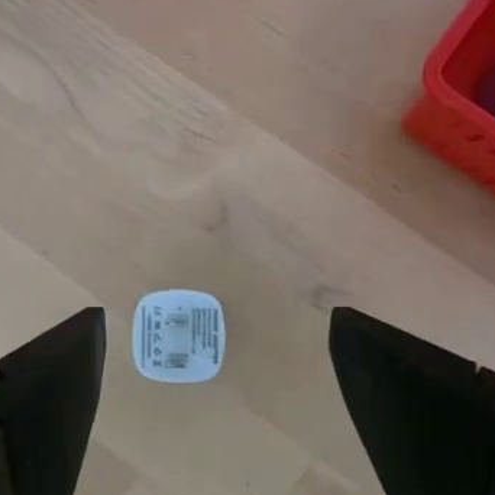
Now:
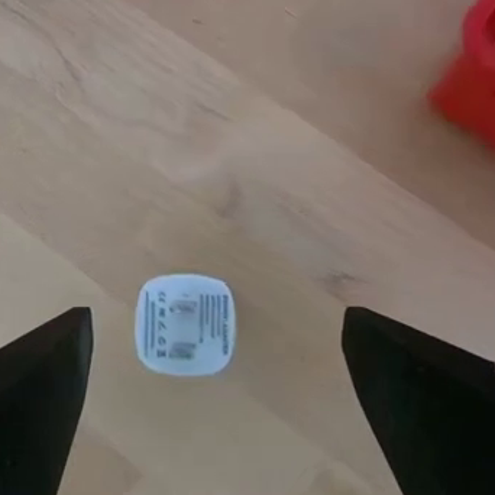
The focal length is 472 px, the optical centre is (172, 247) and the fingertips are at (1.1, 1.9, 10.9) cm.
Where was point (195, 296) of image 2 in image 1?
[188, 310]
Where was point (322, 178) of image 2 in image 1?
[304, 198]
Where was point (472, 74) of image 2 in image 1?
[433, 108]
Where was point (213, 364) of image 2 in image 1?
[205, 372]
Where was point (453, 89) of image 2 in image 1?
[420, 119]
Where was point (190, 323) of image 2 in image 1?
[183, 335]
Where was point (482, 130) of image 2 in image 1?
[448, 155]
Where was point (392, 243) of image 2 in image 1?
[371, 258]
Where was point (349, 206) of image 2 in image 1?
[330, 224]
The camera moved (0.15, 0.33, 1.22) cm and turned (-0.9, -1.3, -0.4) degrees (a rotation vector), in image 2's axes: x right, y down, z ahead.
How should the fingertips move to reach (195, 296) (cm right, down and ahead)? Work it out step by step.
In image 1: (188, 310)
Lens distortion: small
With the camera's turn undone = (188, 310) rotated by (0.9, 1.3, 0.4) degrees = (198, 303)
Disparity in y = 303 - 296 = 7 px, too small to triangulate
Depth ≈ 13.1 cm
Right of the camera = (x - centre x) × depth / focal length = (195 - 172) × 13.1 / 472 = 0.6 cm
Down from the camera = (y - centre y) × depth / focal length = (296 - 247) × 13.1 / 472 = 1.4 cm
Offset = (right, down, depth) - fingertips = (0.6, 1.4, 13.1) - (1.1, 1.9, 10.9) = (-0.5, -0.5, 2.2) cm
Between the fingers? no
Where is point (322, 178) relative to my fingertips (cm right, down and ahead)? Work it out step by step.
In image 1: (304, 198)
Lens distortion: small
With the camera's turn undone = (304, 198) rotated by (0.9, 1.3, 0.4) degrees = (316, 191)
Disparity in y = 191 - 178 = 13 px
Pixels from centre = 191 - 247 = -56 px
Depth = (focal length × move down - pixels from centre × move ahead) / disparity = (472 × 0.33 - (-56) × 1.22) / 13 = (155.76 - (-68.32)) / 13 = 224.08 / 13 = 17.2 cm
Right of the camera = (x - centre x) × depth / focal length = (322 - 172) × 17.2 / 472 = 5.5 cm
Down from the camera = (y - centre y) × depth / focal length = (178 - 247) × 17.2 / 472 = -2.5 cm
Offset = (right, down, depth) - fingertips = (5.5, -2.5, 17.2) - (1.1, 1.9, 10.9) = (4.4, -4.4, 6.3) cm
Between the fingers? no
